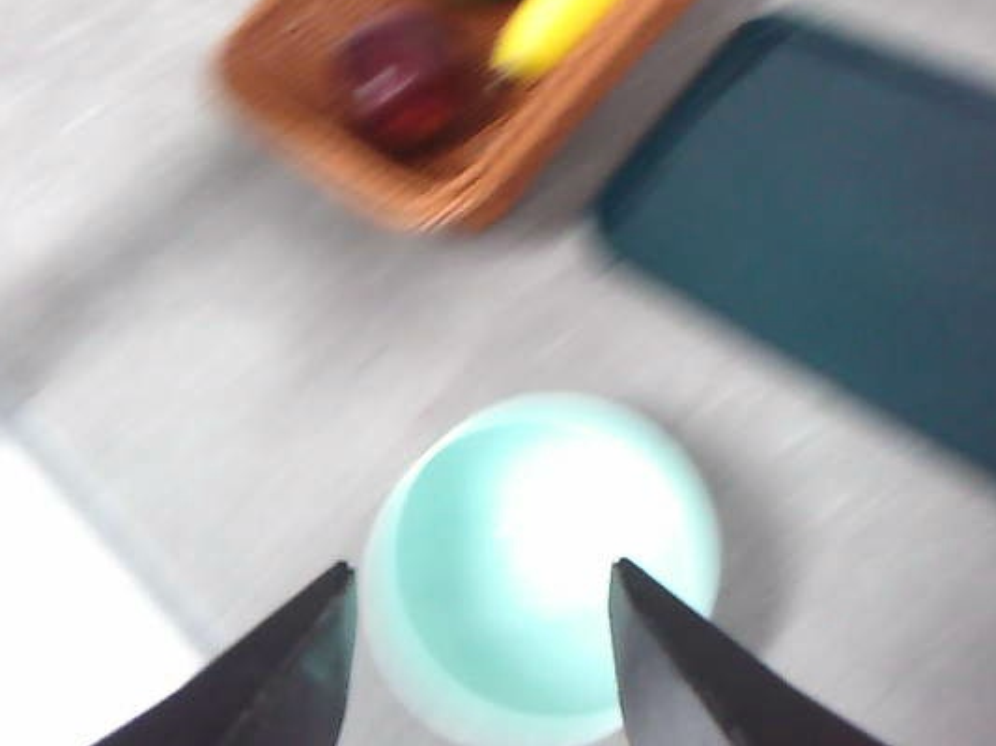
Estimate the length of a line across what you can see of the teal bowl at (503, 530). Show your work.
Real size ≈ 15.4 cm
Edge pixels: (420, 717), (651, 423)
Size in pixels = sqrt((651 - 420)^2 + (717 - 423)^2) = 374 px
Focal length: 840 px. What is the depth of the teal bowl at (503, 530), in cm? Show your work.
Depth = focal length * real size / size in pixels = 840 * 15.4 / 374 = 34.6 cm
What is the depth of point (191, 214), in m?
0.491
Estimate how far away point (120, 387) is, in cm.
45.6
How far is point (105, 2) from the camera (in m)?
0.599
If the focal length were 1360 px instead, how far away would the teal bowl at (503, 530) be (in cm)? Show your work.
Depth = focal length * real size / size in pixels = 1360 * 15.4 / 374 = 56.0 cm
